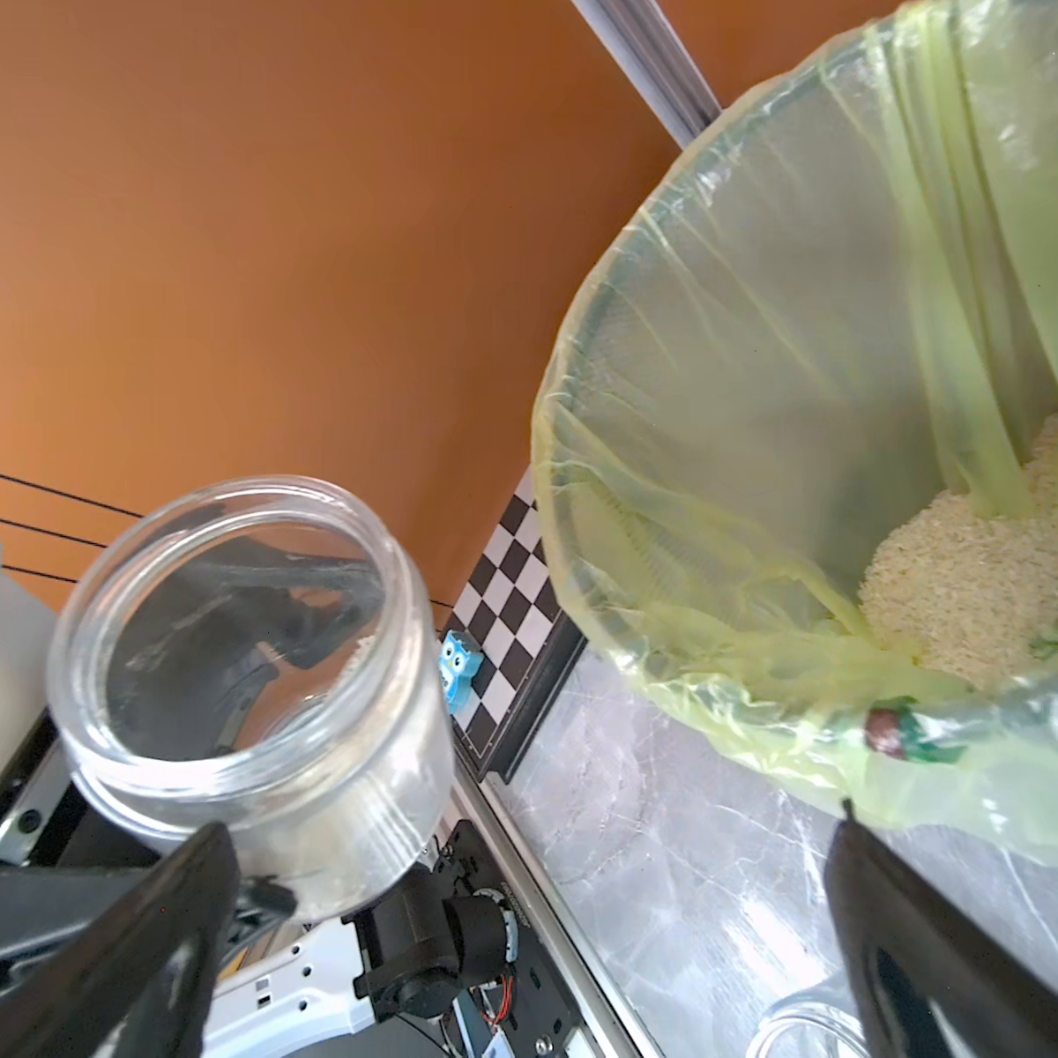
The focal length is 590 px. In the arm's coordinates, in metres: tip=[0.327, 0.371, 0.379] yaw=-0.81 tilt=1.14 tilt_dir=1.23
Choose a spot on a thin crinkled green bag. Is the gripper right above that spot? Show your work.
Thin crinkled green bag: at (1009, 218)
Spot straight below the gripper: (995, 856)
Error right in the image ~ 0.099 m
Error up in the image ~ 0.197 m
Image right, in the arm's axes = (cos(yaw), sin(yaw)) = (cos(-0.81), sin(-0.81)) = (0.689, -0.724)
Image up, in the arm's axes = (-sin(yaw), cos(yaw)) = (0.724, 0.689)
Move = error right * image right + error up * image up = 0.099 * (0.689, -0.724) + 0.197 * (0.724, 0.689) = (0.211, 0.064) m
New position = tip + move = (0.327, 0.371) + (0.211, 0.064) = (0.538, 0.435) m
Distance to move = sqrt(0.211**2 + 0.064**2) = 0.220 m
Lined up (within 0.02 m)? 0.220 >= 0.02, so no
